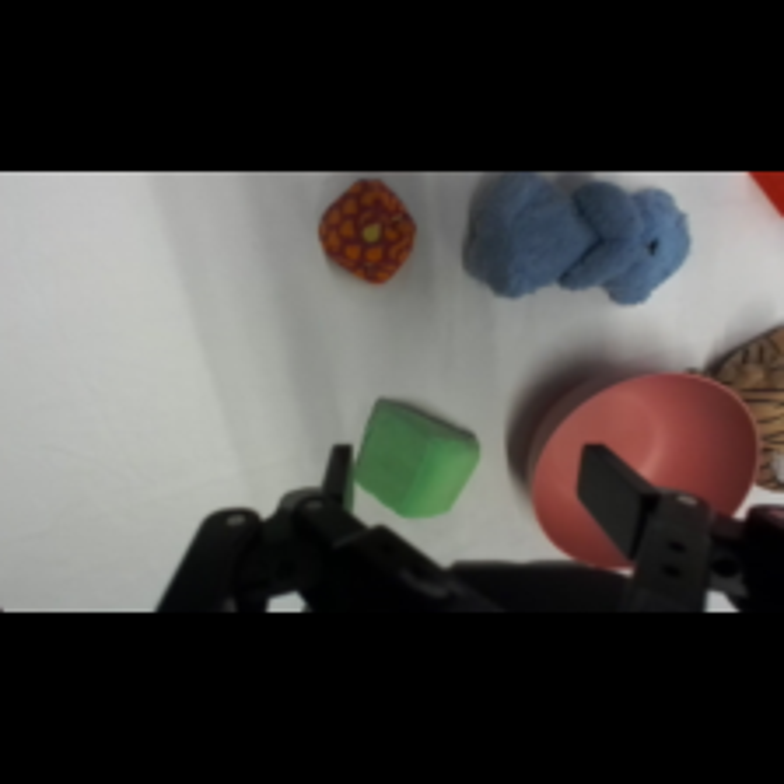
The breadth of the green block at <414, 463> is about 92 mm.
